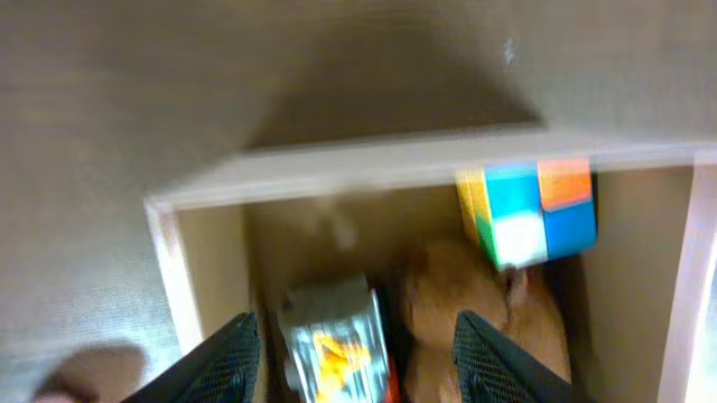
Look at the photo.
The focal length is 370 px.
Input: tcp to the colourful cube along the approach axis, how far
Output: Approximately 3.2 in.
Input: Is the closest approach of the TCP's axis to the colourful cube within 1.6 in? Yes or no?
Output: No.
